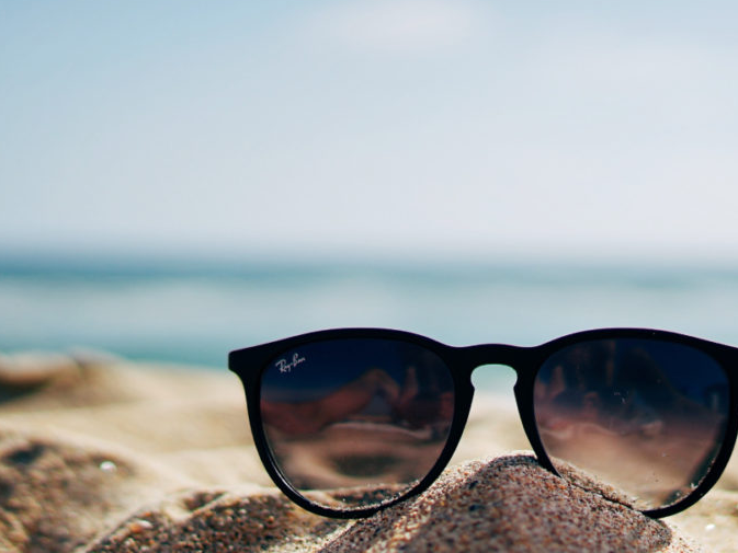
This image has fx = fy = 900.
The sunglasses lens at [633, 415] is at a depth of 0.244 m.
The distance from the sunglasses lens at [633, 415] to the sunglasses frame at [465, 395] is 0.046 m.
